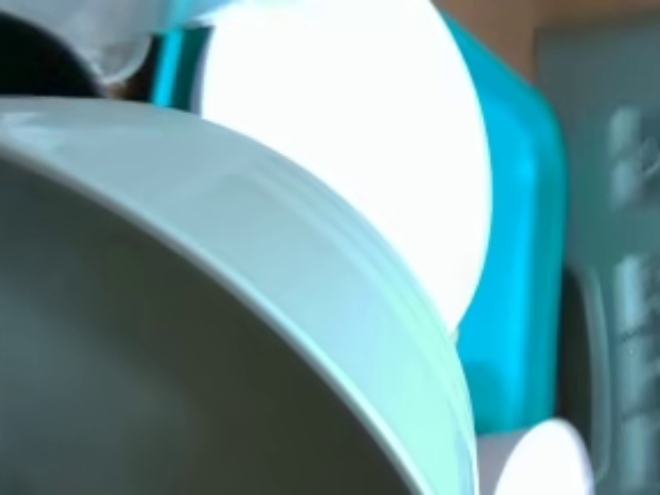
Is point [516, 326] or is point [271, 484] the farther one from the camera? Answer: Of point [516, 326] and point [271, 484], the one farther from the camera is point [516, 326].
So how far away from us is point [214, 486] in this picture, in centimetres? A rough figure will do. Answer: The range from the camera to point [214, 486] is 14 centimeters.
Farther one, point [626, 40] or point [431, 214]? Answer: Comparing how far point [626, 40] and point [431, 214] are from the camera, the farther is point [626, 40].
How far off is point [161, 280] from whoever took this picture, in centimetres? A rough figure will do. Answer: In this image, the depth of point [161, 280] is roughly 13 centimeters.
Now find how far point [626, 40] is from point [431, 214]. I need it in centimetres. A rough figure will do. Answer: The distance separating point [431, 214] and point [626, 40] is roughly 20 centimeters.
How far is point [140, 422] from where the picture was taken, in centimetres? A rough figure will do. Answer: The distance between the lens and point [140, 422] is 14 centimeters.
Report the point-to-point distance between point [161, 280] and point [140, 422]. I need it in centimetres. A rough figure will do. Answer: The distance from point [161, 280] to point [140, 422] is 3 centimeters.
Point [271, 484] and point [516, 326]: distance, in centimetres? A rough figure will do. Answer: Going straight from point [271, 484] to point [516, 326] covers 34 centimeters.
